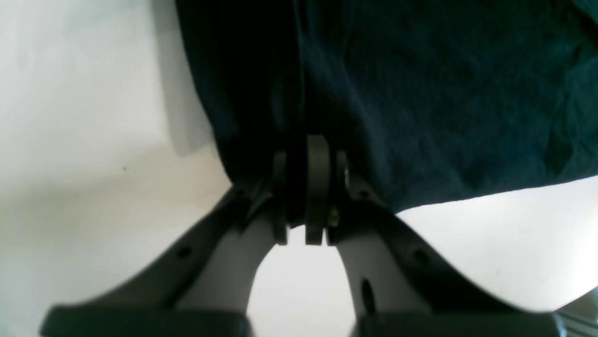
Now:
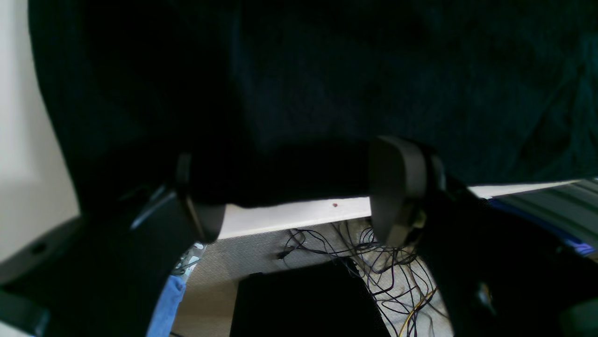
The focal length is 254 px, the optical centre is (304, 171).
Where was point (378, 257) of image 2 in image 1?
out of view
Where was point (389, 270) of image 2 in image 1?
out of view
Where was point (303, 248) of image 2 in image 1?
out of view
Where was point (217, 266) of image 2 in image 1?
out of view
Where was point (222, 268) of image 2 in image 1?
out of view
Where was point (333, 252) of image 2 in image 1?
out of view
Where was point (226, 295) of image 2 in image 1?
out of view
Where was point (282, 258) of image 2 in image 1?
out of view
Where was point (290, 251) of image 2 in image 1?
out of view
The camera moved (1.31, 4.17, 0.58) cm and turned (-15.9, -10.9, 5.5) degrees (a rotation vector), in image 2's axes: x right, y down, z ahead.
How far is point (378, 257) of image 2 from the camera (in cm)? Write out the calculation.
Same point in image 1: out of view, so can't triangulate
Depth ≈ 103.9 cm
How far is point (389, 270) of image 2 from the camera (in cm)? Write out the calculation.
Same point in image 1: out of view, so can't triangulate
Depth ≈ 105.5 cm
